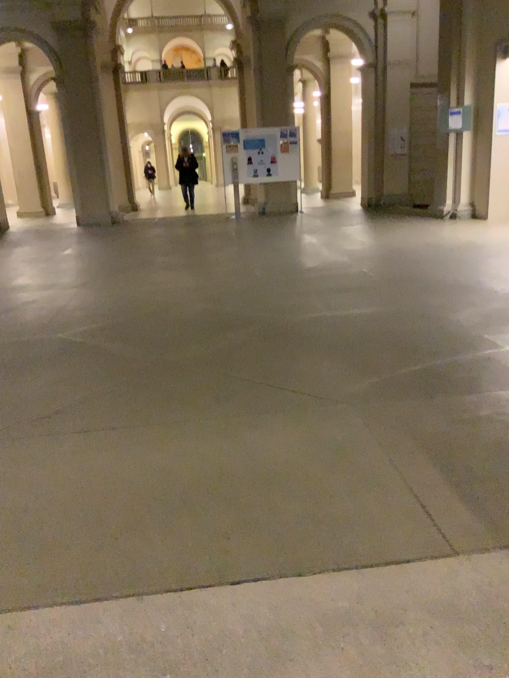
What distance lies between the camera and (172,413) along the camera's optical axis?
2484 millimetres

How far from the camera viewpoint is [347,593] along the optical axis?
1372 millimetres

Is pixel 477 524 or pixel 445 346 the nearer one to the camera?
pixel 477 524

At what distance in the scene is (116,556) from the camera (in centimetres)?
155

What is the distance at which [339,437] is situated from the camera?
2.18 metres

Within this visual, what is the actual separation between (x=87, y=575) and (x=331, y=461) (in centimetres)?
90

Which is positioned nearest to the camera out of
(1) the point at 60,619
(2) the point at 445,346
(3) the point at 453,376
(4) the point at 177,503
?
(1) the point at 60,619

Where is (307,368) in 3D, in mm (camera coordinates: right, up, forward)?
(284, -192, 2945)

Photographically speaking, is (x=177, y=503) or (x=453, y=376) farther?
(x=453, y=376)

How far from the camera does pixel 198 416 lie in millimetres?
2445

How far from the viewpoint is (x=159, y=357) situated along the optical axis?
10.6 ft

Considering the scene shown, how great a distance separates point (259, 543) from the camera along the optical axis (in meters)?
1.58

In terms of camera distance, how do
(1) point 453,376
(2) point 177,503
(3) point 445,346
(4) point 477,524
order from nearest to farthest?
(4) point 477,524 < (2) point 177,503 < (1) point 453,376 < (3) point 445,346

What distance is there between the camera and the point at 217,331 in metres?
3.69

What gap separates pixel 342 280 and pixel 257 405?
8.86 ft

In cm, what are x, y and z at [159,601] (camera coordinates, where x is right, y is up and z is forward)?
(-23, -66, 138)

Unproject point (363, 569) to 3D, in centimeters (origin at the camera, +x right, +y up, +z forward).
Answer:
(28, -62, 145)

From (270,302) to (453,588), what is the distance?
315 centimetres

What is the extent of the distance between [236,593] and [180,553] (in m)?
0.23

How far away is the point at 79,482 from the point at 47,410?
28.8 inches

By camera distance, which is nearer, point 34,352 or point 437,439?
point 437,439

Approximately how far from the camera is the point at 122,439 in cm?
225

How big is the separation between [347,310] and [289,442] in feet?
6.74
